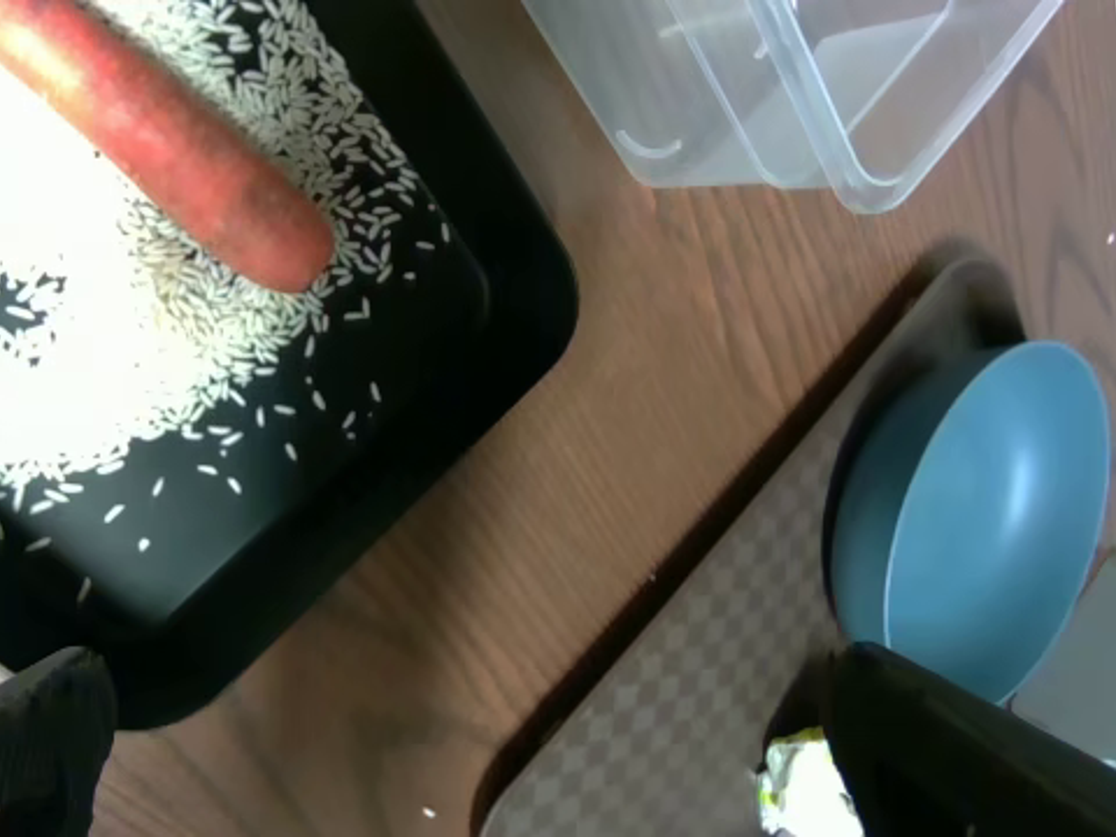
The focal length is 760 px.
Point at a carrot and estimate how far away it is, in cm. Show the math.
Pixel: (156, 129)
Endpoints: (109, 156), (177, 80)
Apparent size = sqrt((177 - 109)^2 + (156 - 80)^2) = 102 px
Physical size: about 2.6 cm
Distance from the camera = focal length * physical size / apparent size = 760 * 2.6 / 102 = 19.4 cm
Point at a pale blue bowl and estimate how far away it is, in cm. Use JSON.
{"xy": [979, 477], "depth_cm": 42.6}
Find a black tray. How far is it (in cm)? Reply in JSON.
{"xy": [189, 607], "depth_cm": 23.2}
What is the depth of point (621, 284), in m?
0.294
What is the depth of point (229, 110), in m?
0.213
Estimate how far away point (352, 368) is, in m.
0.246
